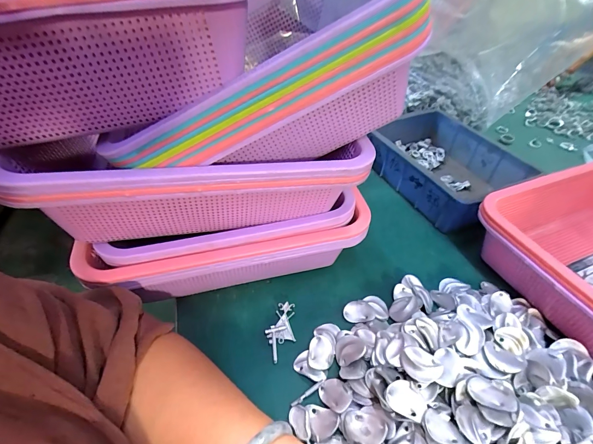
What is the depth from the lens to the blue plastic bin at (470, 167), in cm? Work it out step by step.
Edge pixels: (377, 129), (477, 222)
Physical size across the line of sight ~ 23.6 cm
Size in the image = sqrt((477 - 377)**2 + (222 - 129)**2) = 137 px
Focal length ~ 310 px
Distance = focal length * physical size / size in the image = 310 * 23.6 / 137 = 53.4 cm
